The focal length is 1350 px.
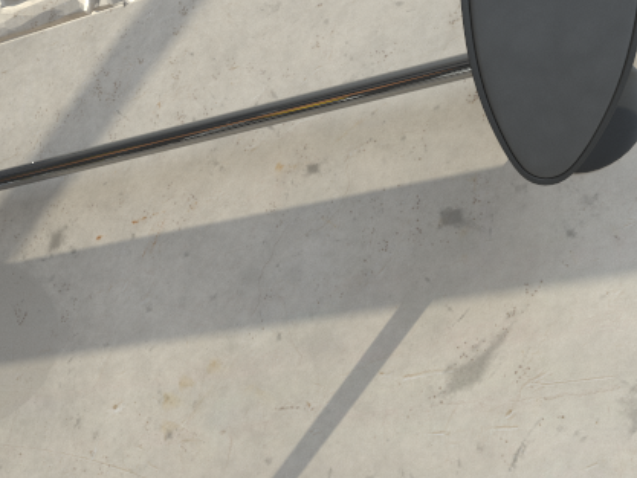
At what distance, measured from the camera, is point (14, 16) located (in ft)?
7.04

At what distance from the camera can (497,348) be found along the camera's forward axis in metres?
1.52

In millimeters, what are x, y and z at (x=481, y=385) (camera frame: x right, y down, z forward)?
(179, 162, 1511)

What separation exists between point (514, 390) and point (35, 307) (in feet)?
2.44

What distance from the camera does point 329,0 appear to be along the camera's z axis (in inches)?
71.4

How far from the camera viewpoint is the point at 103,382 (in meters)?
1.79

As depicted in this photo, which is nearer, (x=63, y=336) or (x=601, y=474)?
(x=601, y=474)

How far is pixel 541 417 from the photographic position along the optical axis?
4.80 ft

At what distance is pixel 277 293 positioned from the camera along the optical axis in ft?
5.56

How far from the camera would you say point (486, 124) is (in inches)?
63.9

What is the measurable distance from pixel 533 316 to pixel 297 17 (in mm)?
569

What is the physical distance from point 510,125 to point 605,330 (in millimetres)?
261

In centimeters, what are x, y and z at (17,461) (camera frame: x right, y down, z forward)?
(-41, 31, 182)

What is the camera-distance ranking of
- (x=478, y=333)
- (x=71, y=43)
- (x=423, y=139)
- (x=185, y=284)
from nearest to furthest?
(x=478, y=333), (x=423, y=139), (x=185, y=284), (x=71, y=43)

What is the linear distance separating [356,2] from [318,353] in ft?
1.56

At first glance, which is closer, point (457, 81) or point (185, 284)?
point (457, 81)

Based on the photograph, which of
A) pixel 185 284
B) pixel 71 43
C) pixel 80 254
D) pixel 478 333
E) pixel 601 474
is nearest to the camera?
pixel 601 474

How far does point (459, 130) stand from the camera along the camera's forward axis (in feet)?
5.38

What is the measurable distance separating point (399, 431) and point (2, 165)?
832 millimetres

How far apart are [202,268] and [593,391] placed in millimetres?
562

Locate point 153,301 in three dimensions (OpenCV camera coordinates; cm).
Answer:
(-22, 8, 180)

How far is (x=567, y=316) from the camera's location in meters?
1.49
